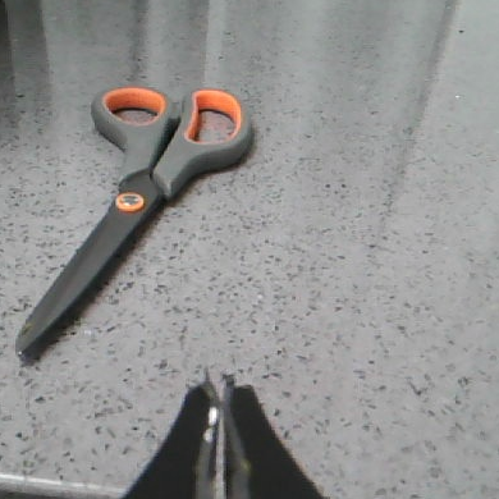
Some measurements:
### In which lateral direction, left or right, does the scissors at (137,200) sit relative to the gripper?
Left

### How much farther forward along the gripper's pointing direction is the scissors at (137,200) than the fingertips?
5.3 in

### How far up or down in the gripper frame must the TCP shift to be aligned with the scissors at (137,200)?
Up by 0.3 in

